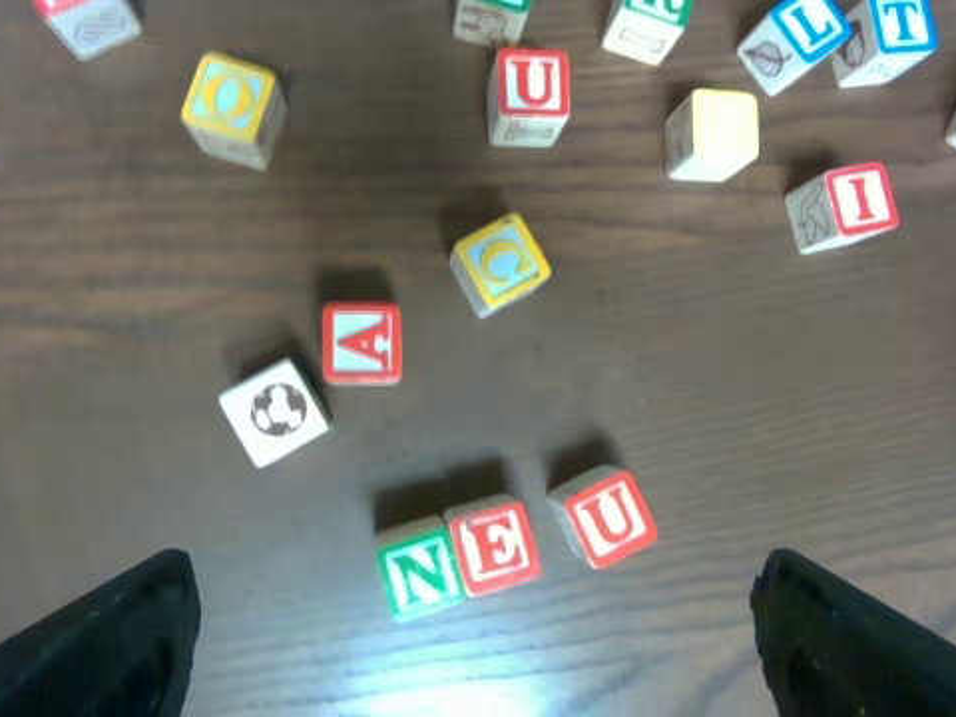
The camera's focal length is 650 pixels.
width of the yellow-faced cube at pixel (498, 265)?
3.4 cm wide.
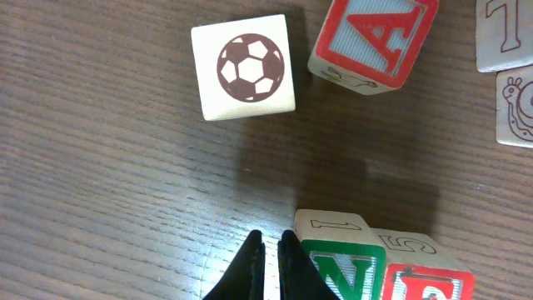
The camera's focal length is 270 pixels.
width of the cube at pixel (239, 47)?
2.9 cm wide.
